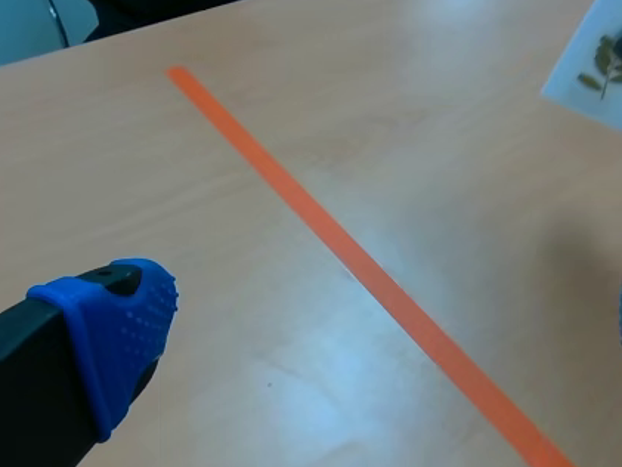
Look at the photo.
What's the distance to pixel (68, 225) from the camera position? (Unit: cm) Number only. 42.3
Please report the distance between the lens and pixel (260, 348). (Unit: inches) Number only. 13.8
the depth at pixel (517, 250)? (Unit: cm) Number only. 39.9
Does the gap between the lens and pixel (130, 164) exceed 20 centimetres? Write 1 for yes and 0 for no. 1
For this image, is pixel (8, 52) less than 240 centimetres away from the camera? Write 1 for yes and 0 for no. 1
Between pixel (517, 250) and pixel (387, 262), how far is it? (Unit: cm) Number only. 9.3
